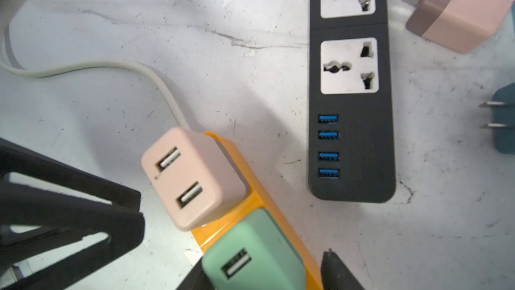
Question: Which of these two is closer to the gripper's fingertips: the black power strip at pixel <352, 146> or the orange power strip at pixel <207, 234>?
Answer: The orange power strip

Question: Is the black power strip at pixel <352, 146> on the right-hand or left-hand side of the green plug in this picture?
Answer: Right

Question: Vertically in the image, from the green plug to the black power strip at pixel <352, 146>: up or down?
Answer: Up

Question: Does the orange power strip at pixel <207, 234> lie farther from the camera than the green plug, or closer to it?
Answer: Farther

